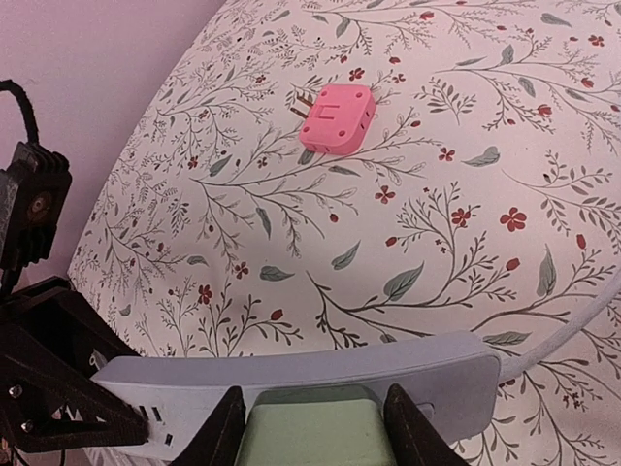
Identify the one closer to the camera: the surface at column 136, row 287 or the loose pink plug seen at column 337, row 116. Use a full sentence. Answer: Depth-wise, of the surface at column 136, row 287 and the loose pink plug seen at column 337, row 116, the nearer is the loose pink plug seen at column 337, row 116.
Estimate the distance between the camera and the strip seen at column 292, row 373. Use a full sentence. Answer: The camera depth at the strip seen at column 292, row 373 is 11.2 centimeters.
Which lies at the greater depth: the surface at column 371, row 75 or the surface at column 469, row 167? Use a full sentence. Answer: Of the pair the surface at column 371, row 75 and the surface at column 469, row 167, the one farther out is the surface at column 371, row 75.
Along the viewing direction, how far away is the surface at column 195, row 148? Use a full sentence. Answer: From where the picture was taken, the surface at column 195, row 148 is about 37.3 centimeters away.
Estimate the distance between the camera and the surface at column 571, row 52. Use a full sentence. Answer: The distance from the camera to the surface at column 571, row 52 is 19.1 centimeters.
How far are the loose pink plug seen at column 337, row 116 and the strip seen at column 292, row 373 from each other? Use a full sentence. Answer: The actual distance between the loose pink plug seen at column 337, row 116 and the strip seen at column 292, row 373 is close to 21.0 centimeters.
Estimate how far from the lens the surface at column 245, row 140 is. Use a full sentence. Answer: From the lens, the surface at column 245, row 140 is about 33.2 centimeters away.
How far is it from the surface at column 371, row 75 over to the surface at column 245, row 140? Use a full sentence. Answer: The surface at column 245, row 140 lies at a distance from the surface at column 371, row 75 of about 14.3 centimeters.
